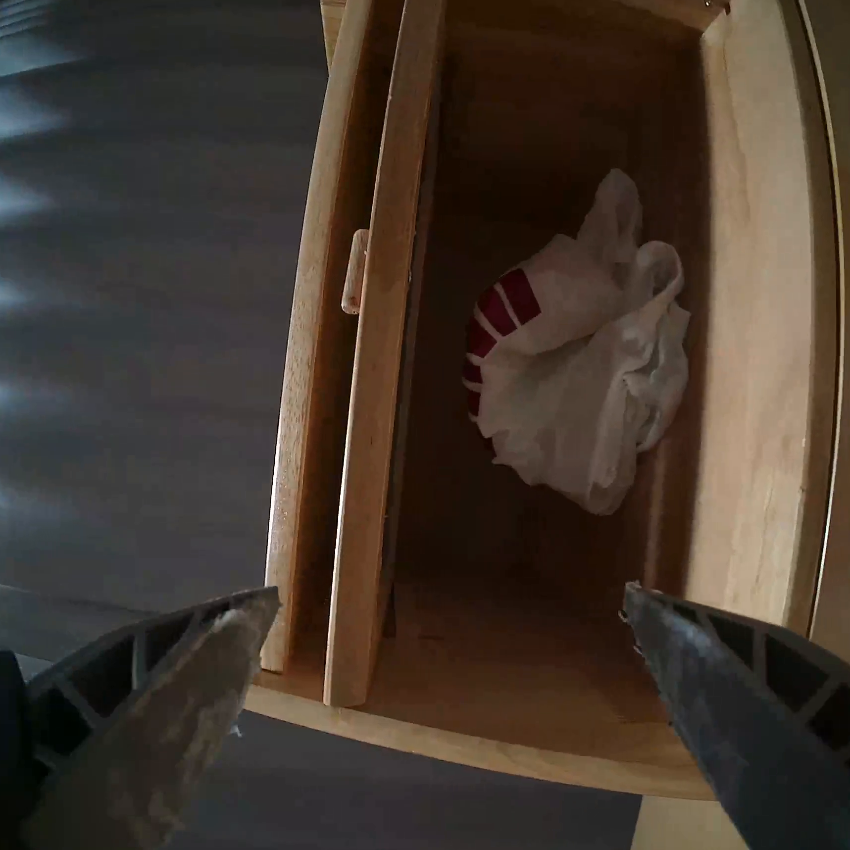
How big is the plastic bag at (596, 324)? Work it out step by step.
Actual span ~ 15.7 cm
Edge pixels: (510, 465), (646, 243)
Span in pixels = sqrt((646 - 510)**2 + (465 - 243)**2) = 260 px
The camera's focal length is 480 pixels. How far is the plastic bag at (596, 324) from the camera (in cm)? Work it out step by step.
Depth = focal length * actual span / span in pixels = 480 * 15.7 / 260 = 29.0 cm
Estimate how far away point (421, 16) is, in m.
0.194
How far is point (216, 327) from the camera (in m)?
0.977
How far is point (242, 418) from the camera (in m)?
0.995
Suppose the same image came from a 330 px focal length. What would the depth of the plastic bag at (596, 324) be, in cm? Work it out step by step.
Depth = focal length * actual span / span in pixels = 330 * 15.7 / 260 = 19.9 cm
